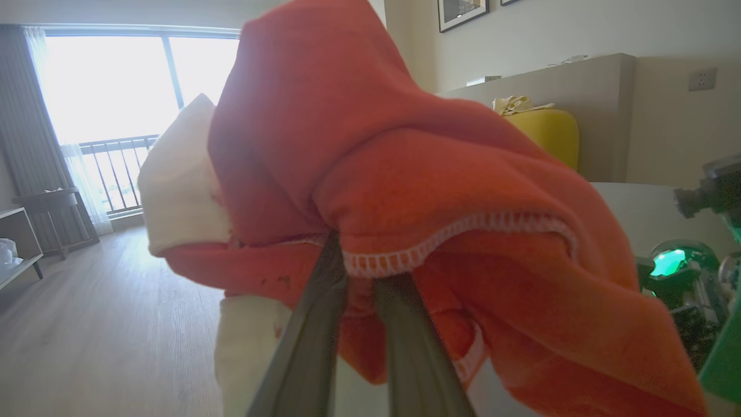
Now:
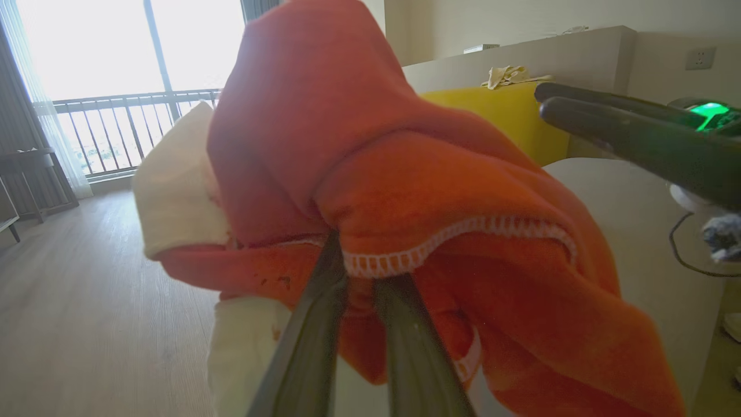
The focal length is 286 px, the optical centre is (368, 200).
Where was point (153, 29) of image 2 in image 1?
[173, 74]
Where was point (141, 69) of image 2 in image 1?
[162, 111]
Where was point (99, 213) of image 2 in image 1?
[118, 249]
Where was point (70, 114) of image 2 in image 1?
[95, 155]
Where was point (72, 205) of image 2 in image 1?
[93, 241]
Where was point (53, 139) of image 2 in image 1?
[78, 178]
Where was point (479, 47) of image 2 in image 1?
[481, 79]
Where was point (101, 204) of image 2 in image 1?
[121, 239]
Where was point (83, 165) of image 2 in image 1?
[104, 202]
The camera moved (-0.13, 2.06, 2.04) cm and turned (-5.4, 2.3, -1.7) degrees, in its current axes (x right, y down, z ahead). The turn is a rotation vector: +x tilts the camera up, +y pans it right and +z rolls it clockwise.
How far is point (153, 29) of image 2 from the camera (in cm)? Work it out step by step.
Match in image 1: (173, 74)
Lens distortion: too large to triangulate
Depth ≈ 263.1 cm
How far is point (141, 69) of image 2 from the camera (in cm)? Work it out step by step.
Match in image 1: (162, 111)
Lens distortion: too large to triangulate
Depth ≈ 265.6 cm
